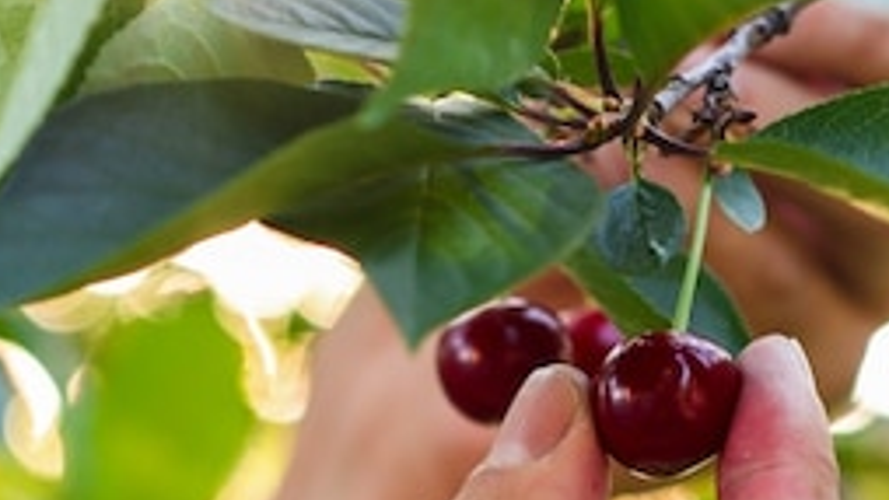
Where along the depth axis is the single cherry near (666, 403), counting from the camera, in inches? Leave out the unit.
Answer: 19.9
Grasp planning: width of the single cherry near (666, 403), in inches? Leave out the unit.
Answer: 0.9
